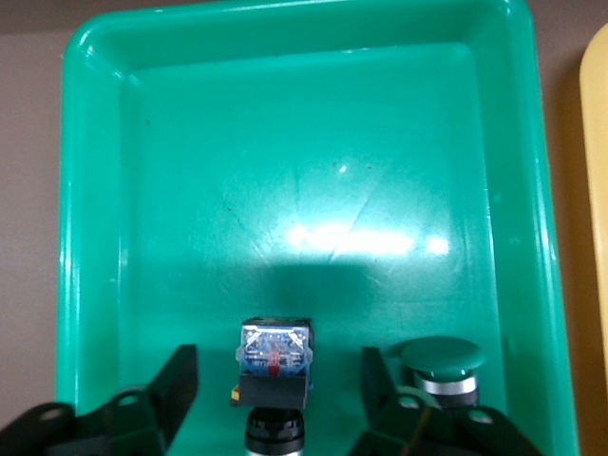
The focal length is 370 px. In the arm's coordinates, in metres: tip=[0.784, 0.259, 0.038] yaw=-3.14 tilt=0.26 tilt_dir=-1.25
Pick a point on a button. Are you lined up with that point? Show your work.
Button: pixel (275, 361)
Spot straight below the gripper: (286, 356)
Error right in the picture ≈ -0.006 m
Error up in the picture ≈ -0.003 m
Picture right, in the arm's axes = (cos(yaw), sin(yaw)) = (cos(-3.14), sin(-3.14)) = (-1.000, -0.002)
Picture up, in the arm's axes = (-sin(yaw), cos(yaw)) = (0.002, -1.000)
Move = error right × picture right + error up × picture up = -0.006 × (-1.000, -0.002) + (-0.003) × (0.002, -1.000) = (0.006, 0.003) m
New position = tip + move = (0.784, 0.259) + (0.006, 0.003) = (0.790, 0.262) m
Length of the move = √(0.006² + 0.003²) = 0.007 m
Lined up (within 0.02 m)? 0.007 < 0.02, so yes
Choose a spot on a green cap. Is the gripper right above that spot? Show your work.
Green cap: pixel (443, 367)
Spot straight below the gripper: (286, 356)
Error right in the picture ≈ 0.074 m
Error up in the picture ≈ -0.006 m
Picture right, in the arm's axes = (cos(yaw), sin(yaw)) = (cos(-3.14), sin(-3.14)) = (-1.000, -0.002)
Picture up, in the arm's axes = (-sin(yaw), cos(yaw)) = (0.002, -1.000)
Move = error right × picture right + error up × picture up = 0.074 × (-1.000, -0.002) + (-0.006) × (0.002, -1.000) = (-0.074, 0.006) m
New position = tip + move = (0.784, 0.259) + (-0.074, 0.006) = (0.710, 0.265) m
Length of the move = √((-0.074)² + 0.006²) = 0.074 m
Lined up (within 0.02 m)? 0.074 ≥ 0.02, so no
